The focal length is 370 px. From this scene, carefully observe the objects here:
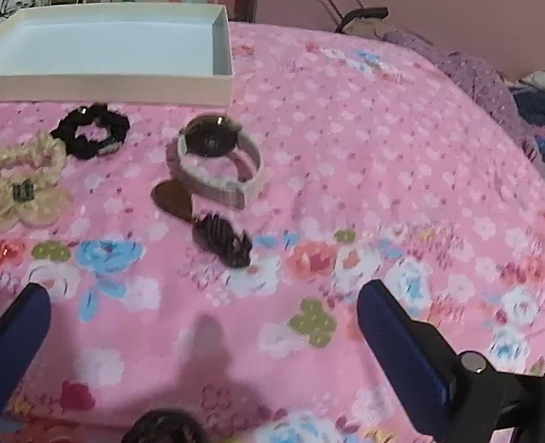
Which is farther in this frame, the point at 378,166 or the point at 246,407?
the point at 378,166

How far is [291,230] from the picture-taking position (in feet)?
0.846

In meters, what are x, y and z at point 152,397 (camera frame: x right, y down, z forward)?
(-0.055, 0.090, 0.164)

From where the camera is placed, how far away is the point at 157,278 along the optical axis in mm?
213

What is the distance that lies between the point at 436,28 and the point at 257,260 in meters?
1.398

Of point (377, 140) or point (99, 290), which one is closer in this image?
point (99, 290)

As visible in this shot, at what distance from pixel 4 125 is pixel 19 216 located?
14.1cm

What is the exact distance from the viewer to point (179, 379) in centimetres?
17.4

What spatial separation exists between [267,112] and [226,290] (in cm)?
20.2

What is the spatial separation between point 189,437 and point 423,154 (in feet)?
1.037

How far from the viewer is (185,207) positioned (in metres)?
0.251

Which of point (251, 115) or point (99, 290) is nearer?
point (99, 290)

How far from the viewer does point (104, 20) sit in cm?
45.8

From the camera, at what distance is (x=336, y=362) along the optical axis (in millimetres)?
197

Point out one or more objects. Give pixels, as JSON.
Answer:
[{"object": "black knotted cord", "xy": [223, 240]}]

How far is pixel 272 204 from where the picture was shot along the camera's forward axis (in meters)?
0.272

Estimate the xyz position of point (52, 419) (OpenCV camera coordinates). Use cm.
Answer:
(-10.0, 10.2, 14.1)

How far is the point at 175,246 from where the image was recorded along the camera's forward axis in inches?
9.10
